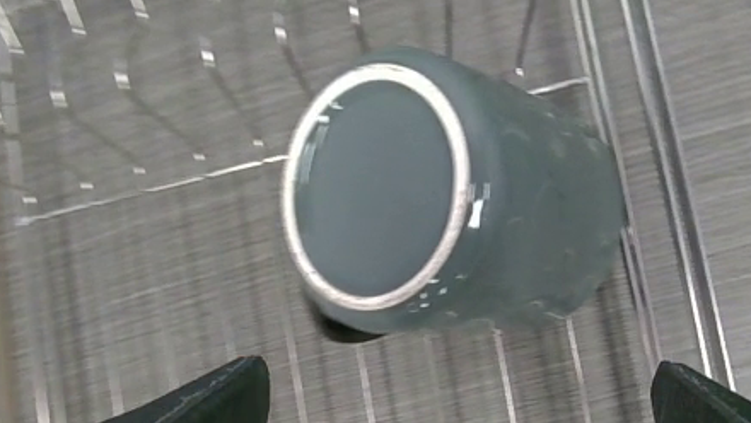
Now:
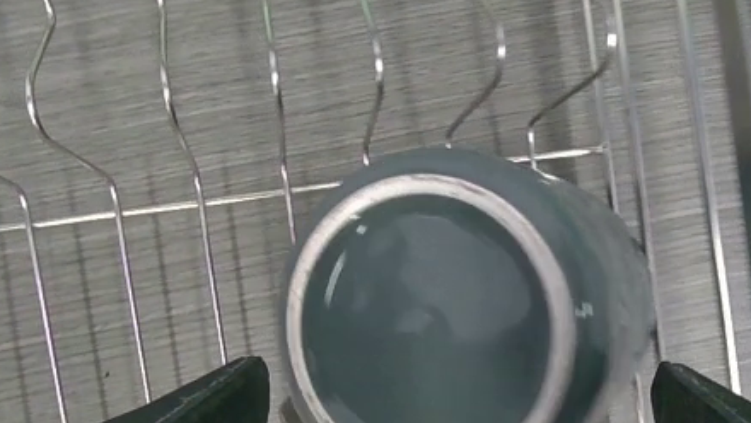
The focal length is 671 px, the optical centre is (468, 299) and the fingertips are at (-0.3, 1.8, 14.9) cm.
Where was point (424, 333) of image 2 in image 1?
[372, 195]
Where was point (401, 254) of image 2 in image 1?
[354, 136]
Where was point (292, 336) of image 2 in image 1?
[288, 220]
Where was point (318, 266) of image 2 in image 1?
[300, 158]
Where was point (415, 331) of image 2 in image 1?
[366, 195]
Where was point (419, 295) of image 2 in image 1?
[366, 165]
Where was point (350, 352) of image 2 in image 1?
[324, 221]
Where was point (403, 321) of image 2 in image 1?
[358, 189]
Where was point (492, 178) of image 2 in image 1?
[412, 61]
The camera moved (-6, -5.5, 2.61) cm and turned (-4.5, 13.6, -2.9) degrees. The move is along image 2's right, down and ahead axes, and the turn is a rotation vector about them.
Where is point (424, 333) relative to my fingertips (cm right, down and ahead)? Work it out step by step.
Same point in image 1: (372, 195)
Lens distortion: small
Corrected for the turn = (372, 195) rotated by (4.5, -13.6, 2.9) degrees = (205, 122)
Shift in x = 205 - 424 = -219 px
Pixels from centre = 205 - 468 = -263 px
Depth = (focal length · move right - pixels from centre · move ahead) / shift = (671 · (-6) - (-263) · 2.61) / (-219) = (-4026 - (-686.43)) / (-219) = -3339.57 / (-219) = 15.2 cm
Right of the camera = (x - centre x) · depth / focal length = (424 - 468) · 15.2 / 671 = -1.0 cm
Down from the camera = (y - centre y) · depth / focal length = (333 - 299) · 15.2 / 671 = 0.8 cm
From the fingertips = (right, down, depth) - fingertips = (-1.0, 0.8, 15.2) - (-0.3, 1.8, 14.9) = (-0.7, -1.0, 0.3) cm
Between the fingers? maybe
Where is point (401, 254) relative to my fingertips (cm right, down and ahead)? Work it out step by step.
Same point in image 1: (354, 136)
Lens distortion: small
Corrected for the turn = (354, 136) rotated by (4.5, -13.6, 2.9) degrees = (186, 54)
Shift in x = 186 - 401 = -215 px
Pixels from centre = 186 - 468 = -282 px
Depth = (focal length · move right - pixels from centre · move ahead) / shift = (671 · (-6) - (-282) · 2.61) / (-215) = (-4026 - (-736.02)) / (-215) = -3289.98 / (-215) = 15.3 cm
Right of the camera = (x - centre x) · depth / focal length = (401 - 468) · 15.3 / 671 = -1.5 cm
Down from the camera = (y - centre y) · depth / focal length = (254 - 299) · 15.3 / 671 = -1.0 cm
From the fingertips = (right, down, depth) - fingertips = (-1.5, -1.0, 15.3) - (-0.3, 1.8, 14.9) = (-1.2, -2.8, 0.4) cm
Between the fingers? no
